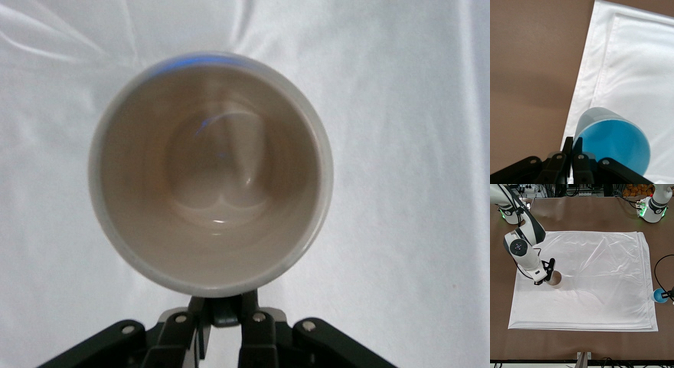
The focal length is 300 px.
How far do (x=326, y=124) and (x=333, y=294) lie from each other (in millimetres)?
166

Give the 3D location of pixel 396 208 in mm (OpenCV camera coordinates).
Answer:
(146, 23, 286)

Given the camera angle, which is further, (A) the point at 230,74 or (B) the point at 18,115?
(B) the point at 18,115

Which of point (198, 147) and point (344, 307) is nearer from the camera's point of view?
point (198, 147)

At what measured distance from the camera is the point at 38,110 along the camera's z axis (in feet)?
0.888

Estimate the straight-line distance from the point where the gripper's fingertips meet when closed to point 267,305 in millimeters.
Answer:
144

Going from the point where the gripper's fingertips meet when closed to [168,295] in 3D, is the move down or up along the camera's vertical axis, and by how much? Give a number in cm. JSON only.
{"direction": "down", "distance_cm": 4.8}

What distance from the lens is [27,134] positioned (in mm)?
272

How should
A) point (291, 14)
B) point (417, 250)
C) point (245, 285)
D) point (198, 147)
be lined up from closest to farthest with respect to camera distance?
point (245, 285) < point (198, 147) < point (291, 14) < point (417, 250)

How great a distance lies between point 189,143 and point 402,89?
0.209m

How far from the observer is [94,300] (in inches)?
11.26

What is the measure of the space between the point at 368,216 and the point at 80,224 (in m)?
0.276

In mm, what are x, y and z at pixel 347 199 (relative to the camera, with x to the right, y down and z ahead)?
(96, 14, 285)

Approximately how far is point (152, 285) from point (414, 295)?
10.25 inches

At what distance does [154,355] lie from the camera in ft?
0.293

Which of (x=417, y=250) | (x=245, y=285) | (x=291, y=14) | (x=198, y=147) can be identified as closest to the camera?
(x=245, y=285)

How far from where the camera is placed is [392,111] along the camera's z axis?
0.912 ft

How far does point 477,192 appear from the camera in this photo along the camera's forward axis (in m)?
0.285

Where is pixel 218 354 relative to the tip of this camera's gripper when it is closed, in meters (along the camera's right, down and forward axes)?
(-0.017, 0.109, 0.131)

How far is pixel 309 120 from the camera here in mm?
128

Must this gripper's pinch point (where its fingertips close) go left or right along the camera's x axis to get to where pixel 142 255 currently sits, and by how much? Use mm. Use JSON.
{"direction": "left", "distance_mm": 35}

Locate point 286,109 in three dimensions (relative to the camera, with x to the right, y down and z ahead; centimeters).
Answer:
(1.9, -3.6, 14.2)

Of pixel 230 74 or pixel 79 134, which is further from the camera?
pixel 79 134

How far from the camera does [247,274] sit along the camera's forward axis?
0.408 feet

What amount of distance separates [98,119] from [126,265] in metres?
0.140

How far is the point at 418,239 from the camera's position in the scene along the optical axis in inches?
11.37

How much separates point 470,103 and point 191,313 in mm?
309
